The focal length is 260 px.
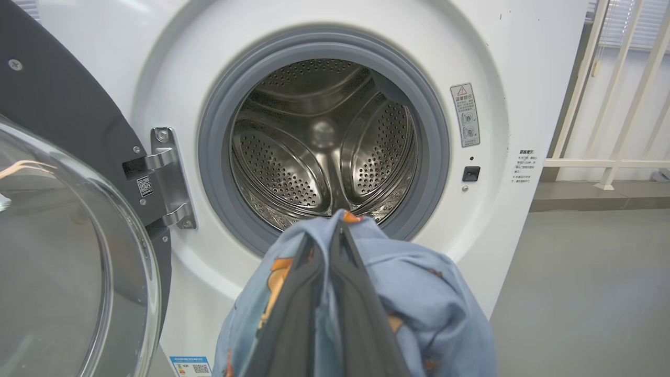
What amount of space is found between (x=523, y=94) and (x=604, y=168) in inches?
60.12

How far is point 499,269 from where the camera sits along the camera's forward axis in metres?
0.399

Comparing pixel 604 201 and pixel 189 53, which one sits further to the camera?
pixel 604 201

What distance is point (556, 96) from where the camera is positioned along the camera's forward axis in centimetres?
29.9

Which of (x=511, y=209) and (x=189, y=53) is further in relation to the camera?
(x=511, y=209)

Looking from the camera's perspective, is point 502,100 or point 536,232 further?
point 536,232

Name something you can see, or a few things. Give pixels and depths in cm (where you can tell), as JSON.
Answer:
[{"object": "washing machine door", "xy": [63, 105], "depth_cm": 18.5}, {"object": "grey gasket", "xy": [210, 156], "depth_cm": 31.2}, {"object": "blue bear-print garment", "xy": [429, 298]}, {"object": "drum", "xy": [319, 147], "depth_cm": 62.9}, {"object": "steel hinge", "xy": [168, 177], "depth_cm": 30.2}]

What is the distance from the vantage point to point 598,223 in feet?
3.655

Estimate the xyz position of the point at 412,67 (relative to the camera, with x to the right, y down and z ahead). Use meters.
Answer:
(0.091, -0.134, 0.294)

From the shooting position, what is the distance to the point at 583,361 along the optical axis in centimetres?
54.5

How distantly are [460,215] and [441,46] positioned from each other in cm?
22.7

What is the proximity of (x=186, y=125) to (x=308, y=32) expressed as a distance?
171mm

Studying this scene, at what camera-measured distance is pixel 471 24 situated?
266mm

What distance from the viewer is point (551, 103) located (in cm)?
30.2

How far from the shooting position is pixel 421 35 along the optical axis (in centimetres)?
27.8

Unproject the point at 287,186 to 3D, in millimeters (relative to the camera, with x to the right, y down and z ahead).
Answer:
(-113, 5, 638)

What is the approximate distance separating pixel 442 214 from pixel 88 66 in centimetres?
45.7

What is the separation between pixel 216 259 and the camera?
37.1 centimetres
